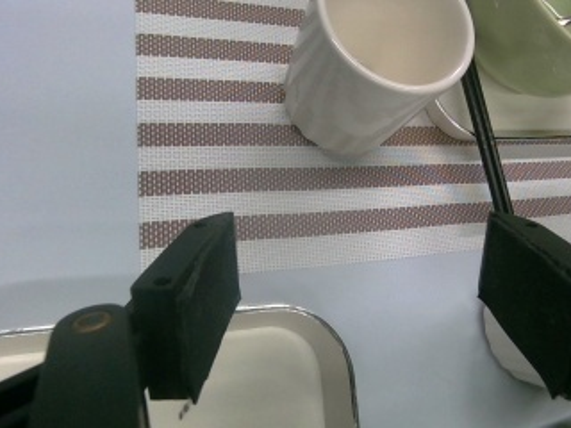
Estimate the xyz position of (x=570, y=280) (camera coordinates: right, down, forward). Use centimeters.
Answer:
(5.3, 1.3, 6.8)

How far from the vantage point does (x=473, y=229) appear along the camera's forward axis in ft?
0.665

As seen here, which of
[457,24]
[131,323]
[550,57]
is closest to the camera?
[131,323]

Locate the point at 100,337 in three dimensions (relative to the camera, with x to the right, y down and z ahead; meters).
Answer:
(-0.029, 0.020, 0.065)

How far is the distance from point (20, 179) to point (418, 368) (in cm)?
19.2

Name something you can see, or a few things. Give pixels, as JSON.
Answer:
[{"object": "cup", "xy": [377, 66]}]

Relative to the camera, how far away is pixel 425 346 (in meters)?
0.183

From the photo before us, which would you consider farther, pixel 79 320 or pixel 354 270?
pixel 354 270

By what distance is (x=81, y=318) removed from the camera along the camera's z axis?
70mm

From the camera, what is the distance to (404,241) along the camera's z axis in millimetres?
193

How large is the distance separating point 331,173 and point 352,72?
7.0 cm

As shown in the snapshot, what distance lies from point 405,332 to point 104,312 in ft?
0.489

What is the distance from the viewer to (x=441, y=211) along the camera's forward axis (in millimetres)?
201

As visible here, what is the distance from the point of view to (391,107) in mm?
140

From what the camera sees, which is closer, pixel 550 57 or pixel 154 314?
pixel 154 314

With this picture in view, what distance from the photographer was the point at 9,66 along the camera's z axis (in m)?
0.174

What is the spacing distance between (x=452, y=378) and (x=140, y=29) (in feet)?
0.739

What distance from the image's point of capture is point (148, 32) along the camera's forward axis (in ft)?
0.621
